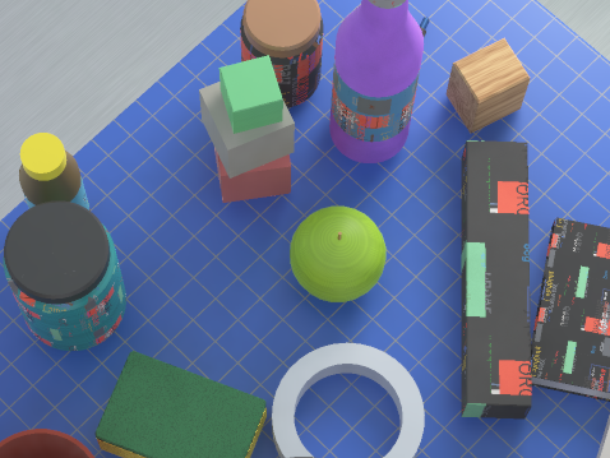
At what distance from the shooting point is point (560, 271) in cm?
122.9

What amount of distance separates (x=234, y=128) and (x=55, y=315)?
0.578ft

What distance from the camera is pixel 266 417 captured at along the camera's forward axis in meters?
1.21

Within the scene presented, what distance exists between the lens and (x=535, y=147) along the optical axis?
1.29m

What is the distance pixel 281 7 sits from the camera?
3.988ft

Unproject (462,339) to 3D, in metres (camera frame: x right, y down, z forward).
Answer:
(0.113, 0.080, 1.223)

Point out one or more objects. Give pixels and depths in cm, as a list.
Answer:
- jar [65, 276]: 112.1 cm

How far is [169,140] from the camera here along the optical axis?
128.4 centimetres

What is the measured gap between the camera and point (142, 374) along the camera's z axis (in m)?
1.18

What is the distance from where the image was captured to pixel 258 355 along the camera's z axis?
1225mm

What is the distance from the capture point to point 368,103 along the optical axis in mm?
1184

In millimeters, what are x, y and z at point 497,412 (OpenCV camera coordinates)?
(135, 129, 1196)
